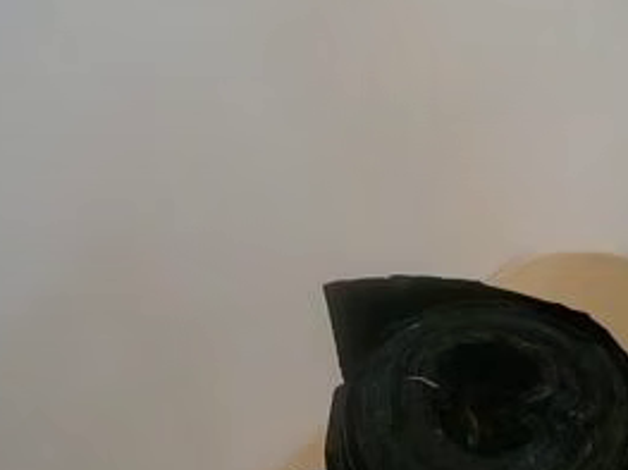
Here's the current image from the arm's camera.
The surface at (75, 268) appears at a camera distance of 0.257 m.
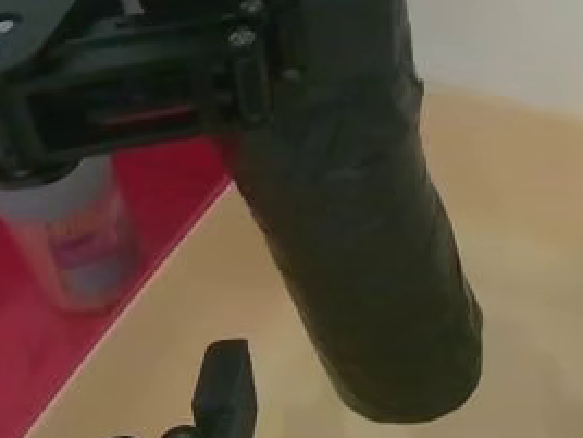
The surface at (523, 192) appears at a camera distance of 0.357 m.
